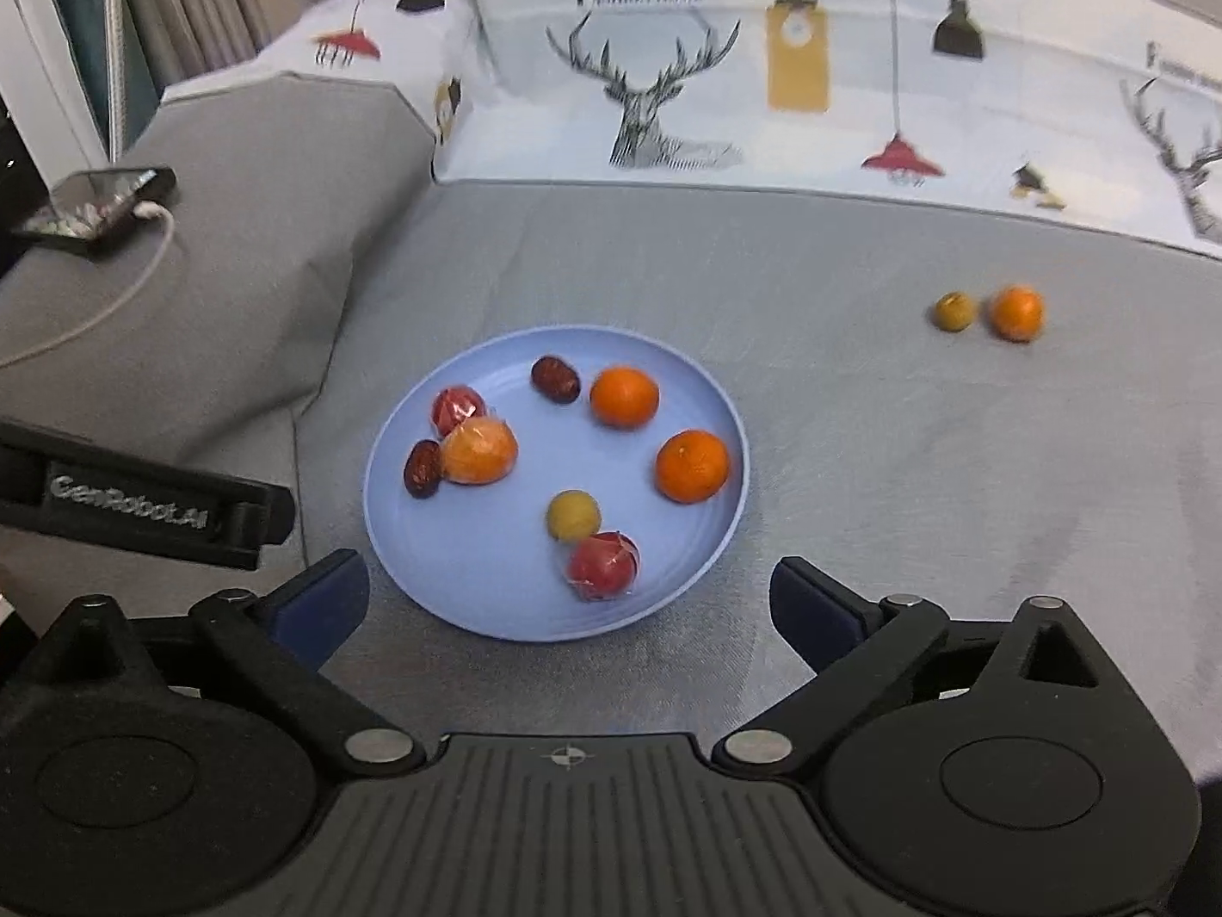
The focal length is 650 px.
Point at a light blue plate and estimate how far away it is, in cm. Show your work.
Pixel: (490, 581)
Edges: (363, 504), (748, 464)
Size in the image = sqrt((748 - 363)^2 + (504 - 464)^2) = 387 px
True size ≈ 19.6 cm
Depth = focal length * true size / size in the image = 650 * 19.6 / 387 = 32.9 cm
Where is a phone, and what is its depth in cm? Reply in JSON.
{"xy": [99, 211], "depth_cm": 30.6}
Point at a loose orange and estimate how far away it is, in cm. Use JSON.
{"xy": [1017, 312], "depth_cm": 34.5}
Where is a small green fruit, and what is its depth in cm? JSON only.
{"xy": [955, 312], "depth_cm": 36.5}
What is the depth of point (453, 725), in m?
0.262
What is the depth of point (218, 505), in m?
0.139
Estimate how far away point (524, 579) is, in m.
0.303
